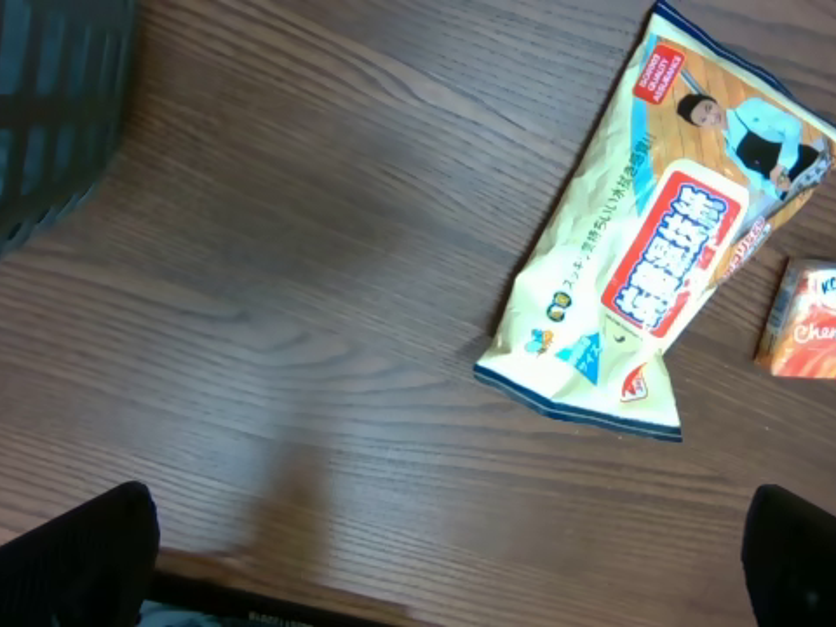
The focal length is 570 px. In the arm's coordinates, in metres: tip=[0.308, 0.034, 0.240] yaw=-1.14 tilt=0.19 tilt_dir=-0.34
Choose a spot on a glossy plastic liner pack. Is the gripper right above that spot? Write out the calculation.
Glossy plastic liner pack: at (709, 157)
Spot straight below the gripper: (386, 238)
Gap right in the picture ~ 0.173 m
Gap up in the picture ~ 0.048 m
Picture right, in the arm's axes = (cos(yaw), sin(yaw)) = (cos(-1.14), sin(-1.14)) = (0.418, -0.909)
Picture up, in the arm's axes = (-sin(yaw), cos(yaw)) = (0.909, 0.418)
Move = gap right * picture right + gap up * picture up = 0.173 * (0.418, -0.909) + 0.048 * (0.909, 0.418) = (0.116, -0.137) m
Target = tip + move = (0.308, 0.034) + (0.116, -0.137) = (0.424, -0.103) m
Distance to move = sqrt(0.116**2 + (-0.137)**2) = 0.180 m
Lined up (within 0.02 m)? 0.180 >= 0.02, so no
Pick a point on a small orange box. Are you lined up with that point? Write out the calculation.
Small orange box: at (829, 289)
Spot straight below the gripper: (386, 238)
Gap right in the picture ~ 0.282 m
Gap up in the picture ~ -0.034 m
Picture right, in the arm's axes = (cos(yaw), sin(yaw)) = (cos(-1.14), sin(-1.14)) = (0.418, -0.909)
Picture up, in the arm's axes = (-sin(yaw), cos(yaw)) = (0.909, 0.418)
Move = gap right * picture right + gap up * picture up = 0.282 * (0.418, -0.909) + (-0.034) * (0.909, 0.418) = (0.087, -0.271) m
Target = tip + move = (0.308, 0.034) + (0.087, -0.271) = (0.395, -0.237) m
Distance to move = sqrt(0.087**2 + (-0.271)**2) = 0.285 m
Lined up (within 0.02 m)? 0.285 >= 0.02, so no
